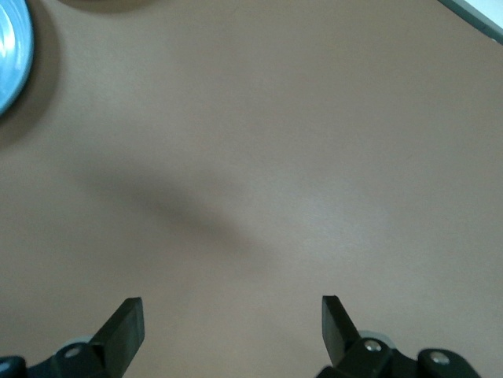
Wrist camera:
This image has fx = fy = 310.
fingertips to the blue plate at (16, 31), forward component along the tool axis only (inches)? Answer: 6.1 inches along the approach axis.
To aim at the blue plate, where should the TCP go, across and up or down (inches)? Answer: Just 8.5 inches to the left and 7.8 inches up.
